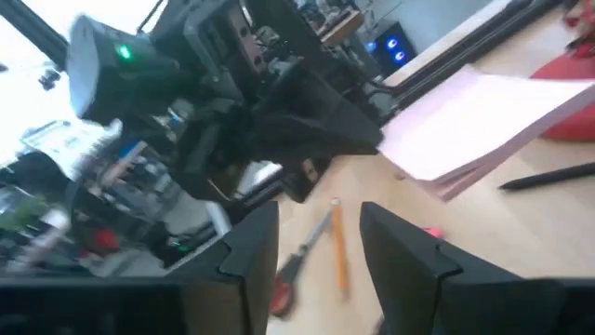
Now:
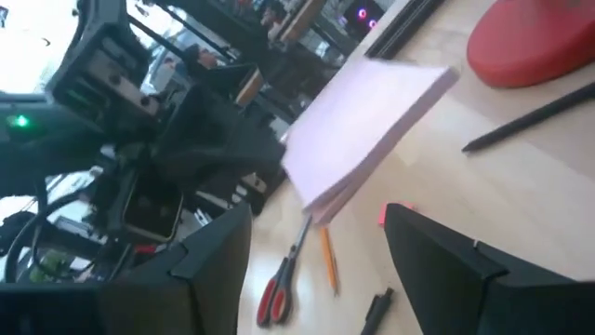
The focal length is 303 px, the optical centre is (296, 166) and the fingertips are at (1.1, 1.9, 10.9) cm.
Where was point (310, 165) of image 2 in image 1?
[417, 155]
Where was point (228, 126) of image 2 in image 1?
[328, 103]
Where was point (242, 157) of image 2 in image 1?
[337, 134]
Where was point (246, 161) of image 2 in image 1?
[340, 138]
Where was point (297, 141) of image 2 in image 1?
[396, 133]
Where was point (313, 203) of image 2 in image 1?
[434, 181]
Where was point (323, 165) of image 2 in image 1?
[435, 157]
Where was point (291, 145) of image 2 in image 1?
[390, 135]
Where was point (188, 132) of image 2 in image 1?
[287, 100]
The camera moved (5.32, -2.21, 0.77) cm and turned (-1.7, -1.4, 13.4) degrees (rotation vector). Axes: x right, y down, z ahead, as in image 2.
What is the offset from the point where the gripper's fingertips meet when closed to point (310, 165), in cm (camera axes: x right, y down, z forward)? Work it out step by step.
Same point in image 1: (417, 155)
Lens distortion: small
Corrected for the turn = (417, 155) rotated by (1.7, 1.4, -13.4) degrees = (419, 117)
Shift in x = 419 - 310 = 109 px
Pixels from centre = 419 - 296 = 123 px
Depth = (focal length * move right - pixels from centre * move ahead) / shift = (303 * 5.32 - 123 * 0.77) / 109 = (1611.96 - 94.71) / 109 = 1517.25 / 109 = 13.9 cm
Right of the camera = (x - centre x) * depth / focal length = (310 - 296) * 13.9 / 303 = 0.6 cm
Down from the camera = (y - centre y) * depth / focal length = (165 - 166) * 13.9 / 303 = 0.0 cm
From the fingertips = (right, down, depth) - fingertips = (0.6, 0.0, 13.9) - (1.1, 1.9, 10.9) = (-0.5, -1.9, 3.0) cm
Is that point where the fingertips would close? no
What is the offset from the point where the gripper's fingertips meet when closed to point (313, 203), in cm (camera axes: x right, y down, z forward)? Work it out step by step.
Same point in image 1: (434, 181)
Lens distortion: small
Corrected for the turn = (434, 181) rotated by (1.7, 1.4, -13.4) degrees = (442, 139)
Shift in x = 442 - 313 = 129 px
Pixels from centre = 442 - 296 = 146 px
Depth = (focal length * move right - pixels from centre * move ahead) / shift = (303 * 5.32 - 146 * 0.77) / 129 = (1611.96 - 112.42) / 129 = 1499.54 / 129 = 11.6 cm
Right of the camera = (x - centre x) * depth / focal length = (313 - 296) * 11.6 / 303 = 0.7 cm
Down from the camera = (y - centre y) * depth / focal length = (203 - 166) * 11.6 / 303 = 1.4 cm
From the fingertips = (right, down, depth) - fingertips = (0.7, 1.4, 11.6) - (1.1, 1.9, 10.9) = (-0.4, -0.5, 0.7) cm
Is that point where the fingertips would close? maybe
